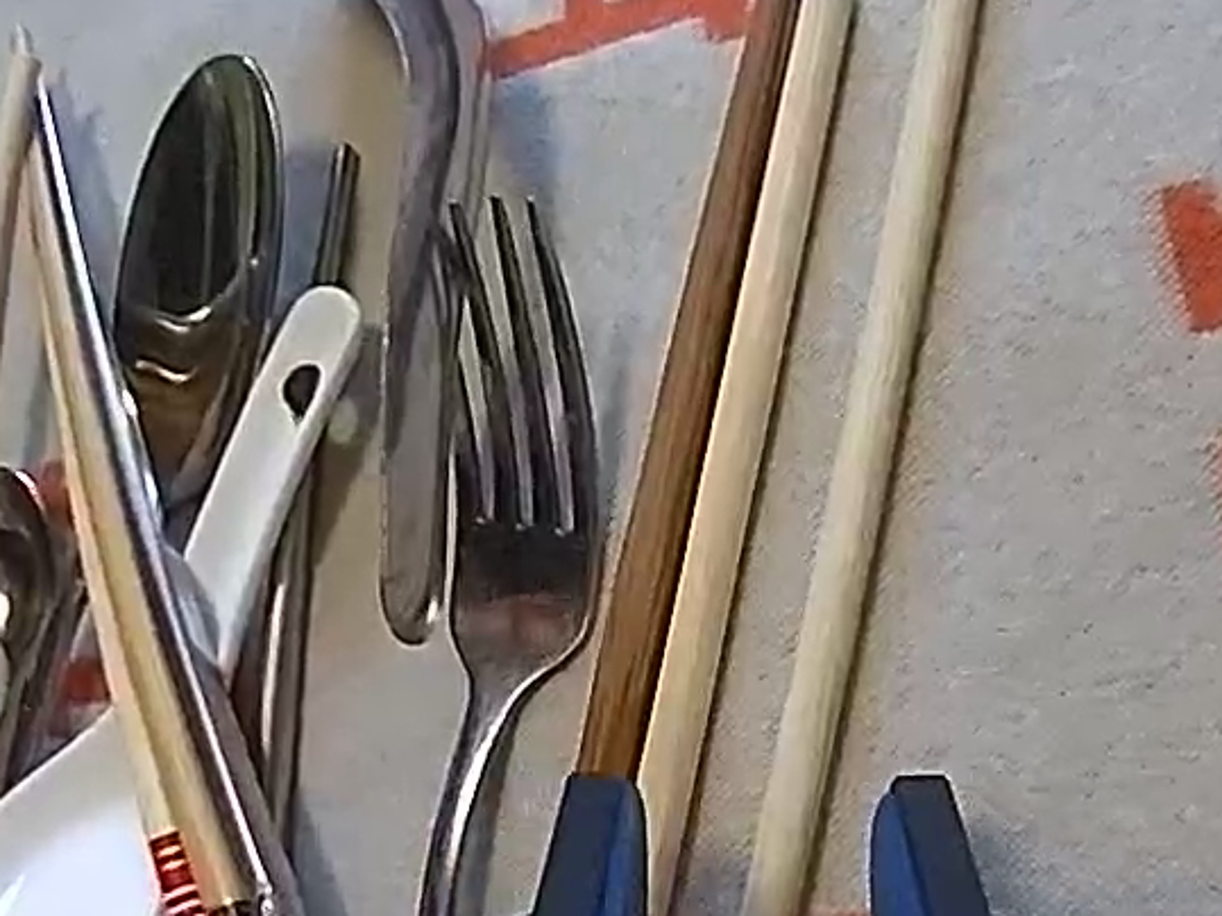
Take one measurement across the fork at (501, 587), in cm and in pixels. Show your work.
Real span ≈ 1.8 cm
Opposite edges: (450, 585), (595, 591)
Span in the image = √((595 − 450)² + (591 − 585)²) = 145 px
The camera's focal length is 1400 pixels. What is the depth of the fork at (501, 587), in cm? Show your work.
Distance from the camera = focal length × real span / span in the image = 1400 × 1.8 / 145 = 17.4 cm
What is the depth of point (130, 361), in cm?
18.6
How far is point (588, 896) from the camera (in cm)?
10.1
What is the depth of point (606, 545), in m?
0.162
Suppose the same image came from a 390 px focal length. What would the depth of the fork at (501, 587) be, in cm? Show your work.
Distance from the camera = focal length × real span / span in the image = 390 × 1.8 / 145 = 4.8 cm
